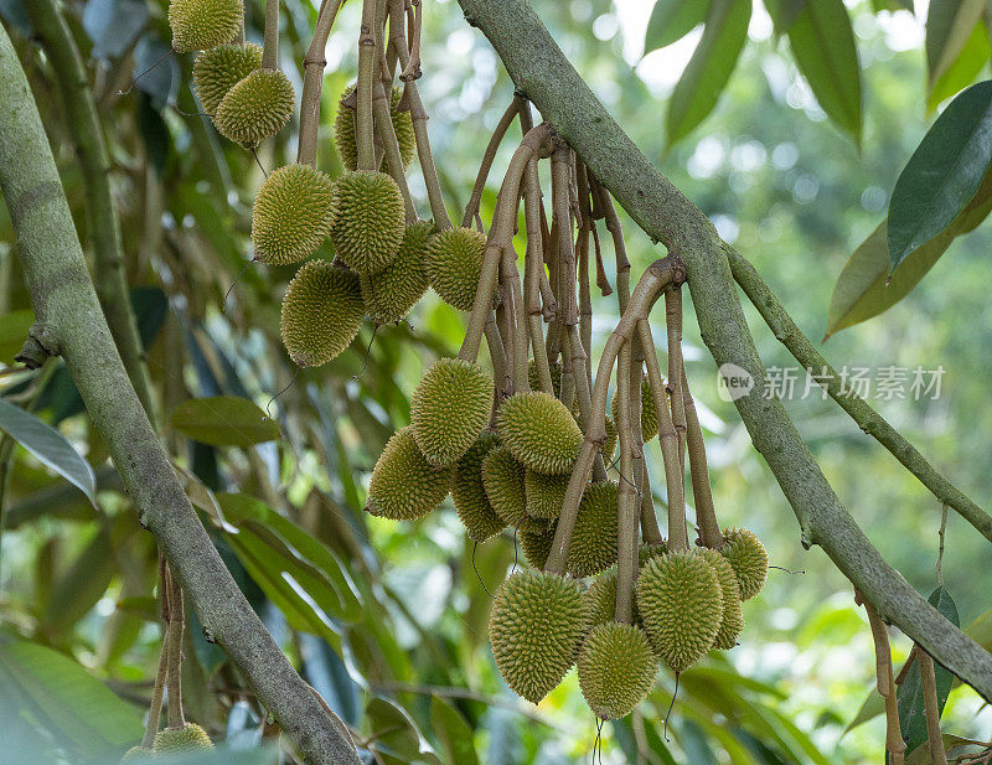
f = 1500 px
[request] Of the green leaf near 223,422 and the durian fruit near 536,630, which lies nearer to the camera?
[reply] The durian fruit
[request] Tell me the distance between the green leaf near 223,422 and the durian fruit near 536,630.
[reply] 22.5 inches
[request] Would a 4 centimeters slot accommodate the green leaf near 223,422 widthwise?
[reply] No
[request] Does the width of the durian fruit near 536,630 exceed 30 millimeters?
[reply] Yes
